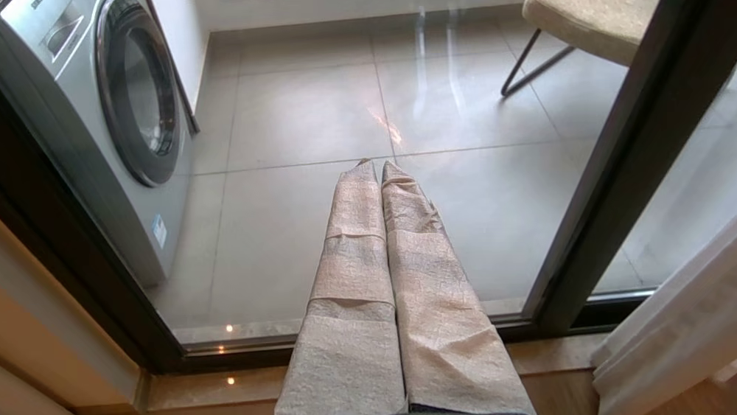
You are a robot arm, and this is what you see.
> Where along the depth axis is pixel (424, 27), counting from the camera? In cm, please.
Roughly 212.7 cm from the viewpoint.
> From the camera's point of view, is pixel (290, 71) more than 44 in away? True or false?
true
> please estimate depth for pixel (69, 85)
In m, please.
Maybe 0.868 m.
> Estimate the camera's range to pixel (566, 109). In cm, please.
It's roughly 181.0 cm from the lens.
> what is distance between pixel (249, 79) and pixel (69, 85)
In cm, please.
About 109.1 cm apart.
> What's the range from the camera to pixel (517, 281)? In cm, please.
Roughly 135.7 cm.
